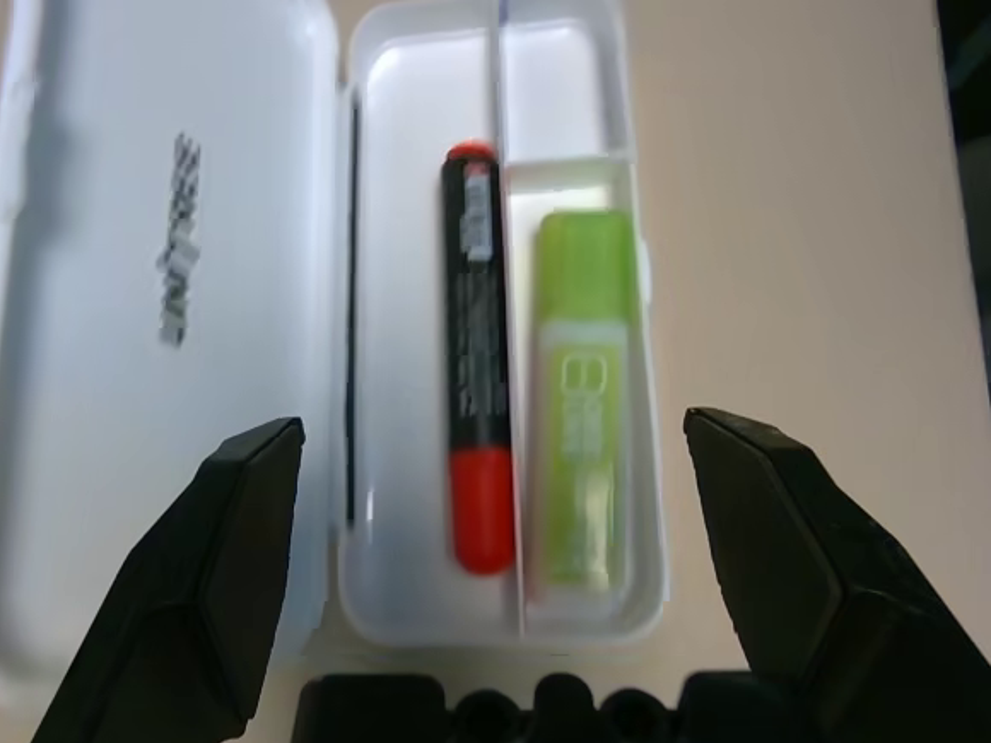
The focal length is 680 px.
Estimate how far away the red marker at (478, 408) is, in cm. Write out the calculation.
Actual size ~ 12.5 cm
Edge pixels: (469, 142), (484, 572)
Size in the image = sqrt((484 - 469)**2 + (572 - 142)**2) = 430 px
Depth = focal length * actual size / size in the image = 680 * 12.5 / 430 = 19.8 cm
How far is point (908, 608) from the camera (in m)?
0.07
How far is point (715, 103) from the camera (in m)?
0.21
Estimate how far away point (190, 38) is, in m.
0.17
